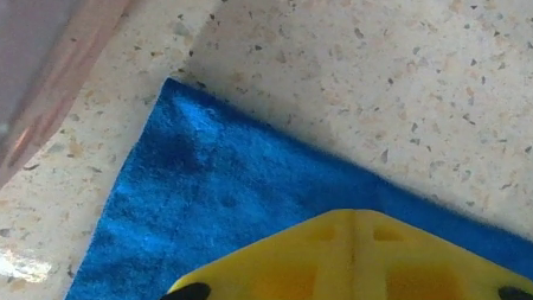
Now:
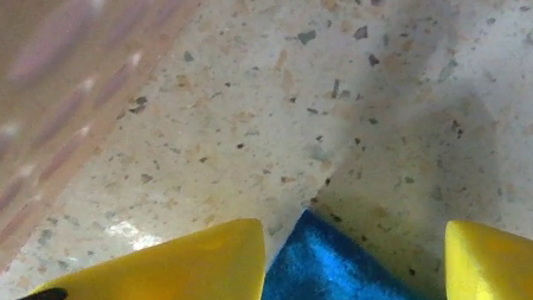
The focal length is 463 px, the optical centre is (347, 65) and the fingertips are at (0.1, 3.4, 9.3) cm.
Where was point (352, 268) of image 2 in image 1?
[214, 113]
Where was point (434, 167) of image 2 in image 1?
[276, 35]
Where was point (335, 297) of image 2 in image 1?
[204, 141]
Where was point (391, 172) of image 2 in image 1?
[243, 41]
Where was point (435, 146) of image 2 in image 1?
[275, 17]
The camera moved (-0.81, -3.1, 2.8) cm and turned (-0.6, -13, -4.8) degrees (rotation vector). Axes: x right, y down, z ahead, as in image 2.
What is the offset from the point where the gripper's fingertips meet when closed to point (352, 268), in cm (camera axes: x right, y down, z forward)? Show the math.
Match in image 1: (214, 113)
Lens distortion: small
Corrected for the turn = (214, 113) rotated by (0.6, 13, 4.8) degrees = (319, 100)
Disparity in y = 100 - 268 = -168 px
Pixels from centre = 100 - 65 = 35 px
Depth = (focal length * move down - pixels from centre * move ahead) / disparity = (463 * (-3.1) - 35 * 2.8) / (-168) = (-1435.3 - 98) / (-168) = -1533.3 / (-168) = 9.1 cm
Right of the camera = (x - centre x) * depth / focal length = (352 - 347) * 9.1 / 463 = 0.1 cm
Down from the camera = (y - centre y) * depth / focal length = (268 - 65) * 9.1 / 463 = 4.0 cm
From the fingertips = (right, down, depth) - fingertips = (0.1, 4.0, 9.1) - (0.1, 3.4, 9.3) = (0.0, 0.6, -0.2) cm
Between the fingers? yes
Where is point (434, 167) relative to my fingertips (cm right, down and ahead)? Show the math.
Match in image 1: (276, 35)
Lens distortion: small
Corrected for the turn = (276, 35) rotated by (0.6, 13, 4.8) degrees = (384, 29)
Disparity in y = 29 - 167 = -138 px
Pixels from centre = 29 - 65 = -36 px
Depth = (focal length * move down - pixels from centre * move ahead) / disparity = (463 * (-3.1) - (-36) * 2.8) / (-138) = (-1435.3 - (-100.8)) / (-138) = -1334.5 / (-138) = 9.7 cm
Right of the camera = (x - centre x) * depth / focal length = (434 - 347) * 9.7 / 463 = 1.8 cm
Down from the camera = (y - centre y) * depth / focal length = (167 - 65) * 9.7 / 463 = 2.1 cm
From the fingertips = (right, down, depth) - fingertips = (1.8, 2.1, 9.7) - (0.1, 3.4, 9.3) = (1.7, -1.3, 0.4) cm
Between the fingers? maybe
